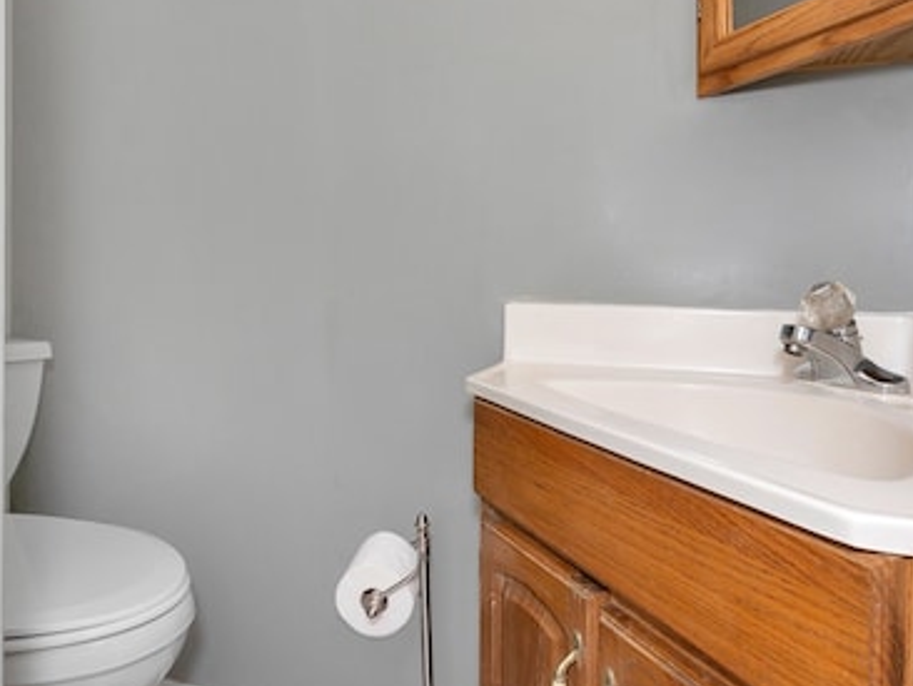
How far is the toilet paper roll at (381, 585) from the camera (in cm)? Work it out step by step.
Endpoints: (379, 531), (379, 638)
True size ≈ 16.5 cm
Apparent size = 638 − 531 = 107 px
Focal length ≈ 760 px
Depth = focal length × true size ÷ apparent size = 760 × 16.5 ÷ 107 = 117.2 cm
